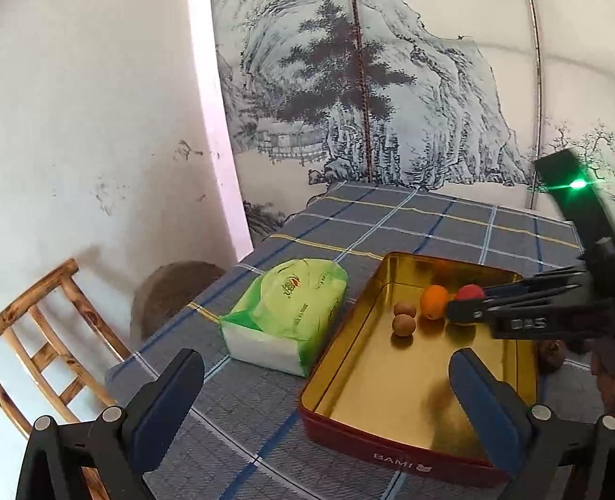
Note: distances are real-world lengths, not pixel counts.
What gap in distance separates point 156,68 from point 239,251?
0.809 meters

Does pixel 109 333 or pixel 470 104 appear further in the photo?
pixel 470 104

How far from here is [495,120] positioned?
60.3 centimetres

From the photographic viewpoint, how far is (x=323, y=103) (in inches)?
30.71

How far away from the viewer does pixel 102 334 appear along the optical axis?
20.49 inches

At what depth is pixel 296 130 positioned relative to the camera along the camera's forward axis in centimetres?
85.6

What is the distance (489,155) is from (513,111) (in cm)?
15.0

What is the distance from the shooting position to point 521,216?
520 mm

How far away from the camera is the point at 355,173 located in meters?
0.853

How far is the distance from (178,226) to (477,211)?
90.6cm

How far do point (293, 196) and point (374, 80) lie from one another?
46.5 centimetres

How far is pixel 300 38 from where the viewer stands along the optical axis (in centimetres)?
69.4

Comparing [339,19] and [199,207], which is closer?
[339,19]

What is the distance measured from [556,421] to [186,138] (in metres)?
1.080

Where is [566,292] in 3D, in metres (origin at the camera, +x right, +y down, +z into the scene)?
(0.138, 0.021, 0.109)

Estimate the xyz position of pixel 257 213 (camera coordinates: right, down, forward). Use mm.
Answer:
(-187, -136, 1085)

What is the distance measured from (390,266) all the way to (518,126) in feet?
2.028

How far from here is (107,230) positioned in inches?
27.94

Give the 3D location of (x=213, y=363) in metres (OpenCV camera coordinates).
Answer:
(-0.104, 0.121, 0.289)

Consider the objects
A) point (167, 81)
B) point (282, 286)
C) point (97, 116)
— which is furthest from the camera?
point (167, 81)

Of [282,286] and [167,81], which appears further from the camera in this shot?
[167,81]

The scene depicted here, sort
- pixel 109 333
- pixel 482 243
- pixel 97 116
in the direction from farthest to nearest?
pixel 97 116 > pixel 109 333 > pixel 482 243

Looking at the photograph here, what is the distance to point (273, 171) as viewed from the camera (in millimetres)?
964
